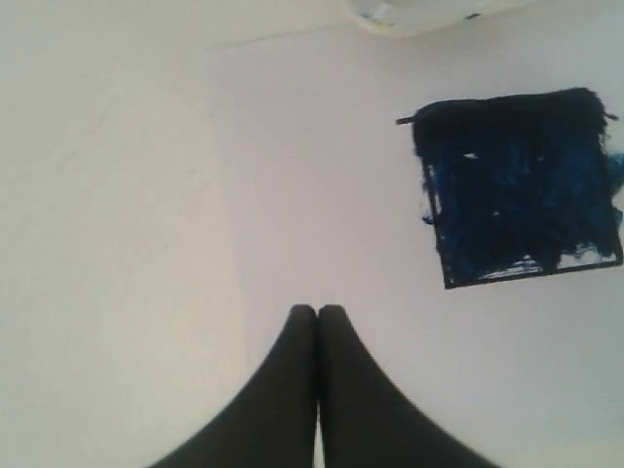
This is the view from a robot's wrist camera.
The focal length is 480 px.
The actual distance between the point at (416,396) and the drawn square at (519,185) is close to 4 inches.
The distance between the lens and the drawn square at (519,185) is 9 inches.
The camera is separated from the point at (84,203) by 10 inches.
